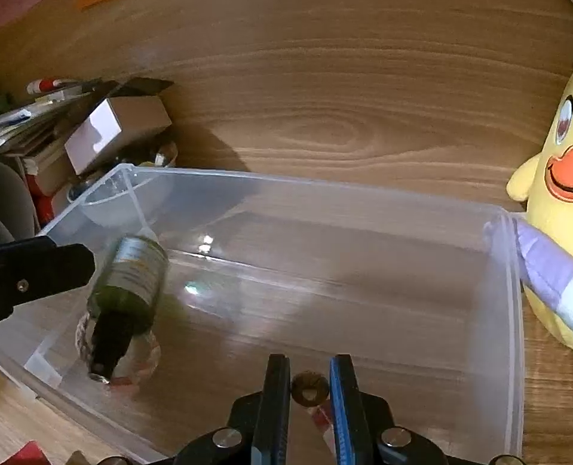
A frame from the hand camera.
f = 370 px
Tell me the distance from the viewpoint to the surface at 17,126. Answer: Approximately 0.236 meters.
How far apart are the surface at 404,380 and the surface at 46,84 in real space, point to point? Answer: Approximately 0.435 meters.
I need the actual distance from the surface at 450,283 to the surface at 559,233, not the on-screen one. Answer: Approximately 0.076 meters.
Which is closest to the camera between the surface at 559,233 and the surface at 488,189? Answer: The surface at 559,233.
